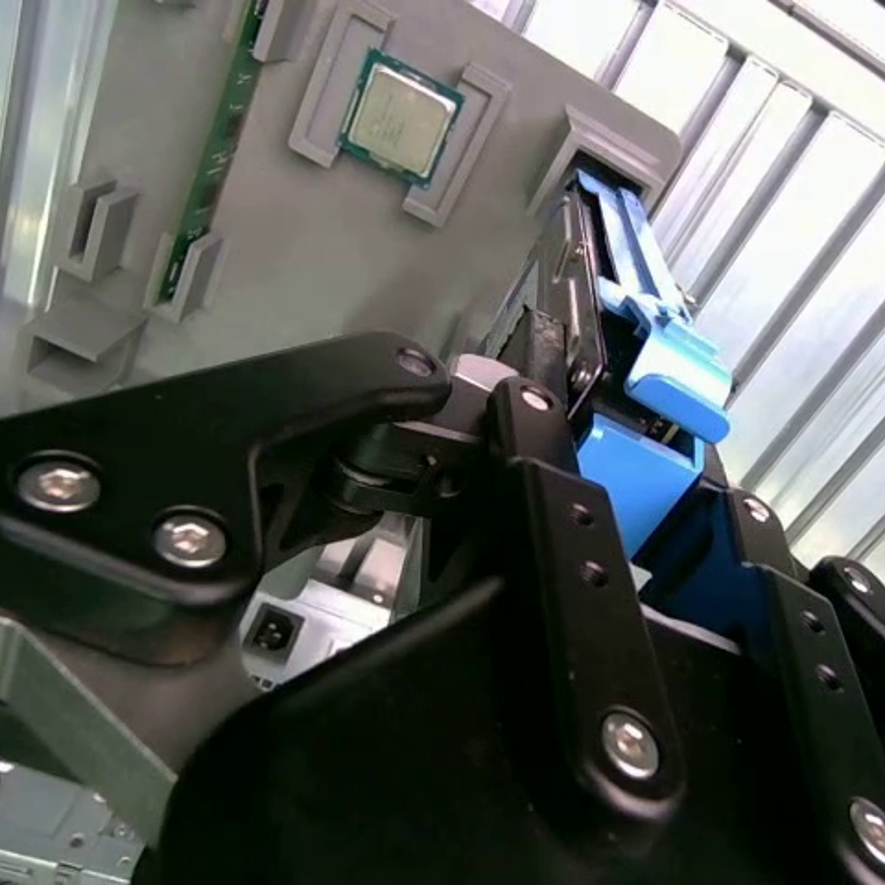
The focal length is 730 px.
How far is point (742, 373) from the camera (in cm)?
34.1
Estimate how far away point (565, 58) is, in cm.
27.5
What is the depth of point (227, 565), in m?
0.07
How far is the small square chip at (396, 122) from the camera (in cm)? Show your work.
True size ≈ 3.6 cm
Endpoints: (380, 166), (417, 72)
Size in pixels = √((417 - 380)² + (166 - 72)²) = 101 px
Depth = focal length · true size / size in pixels = 730 · 3.6 / 101 = 26.0 cm
